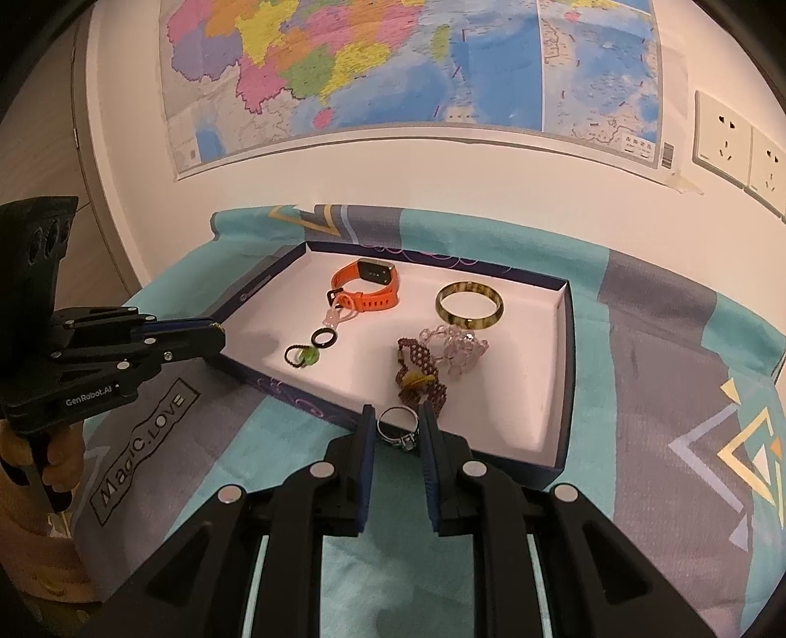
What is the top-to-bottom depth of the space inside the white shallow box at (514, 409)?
~2.8 centimetres.

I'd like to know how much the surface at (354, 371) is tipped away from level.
~1°.

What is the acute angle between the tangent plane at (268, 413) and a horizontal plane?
~0°.

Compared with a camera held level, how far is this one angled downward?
~40°.

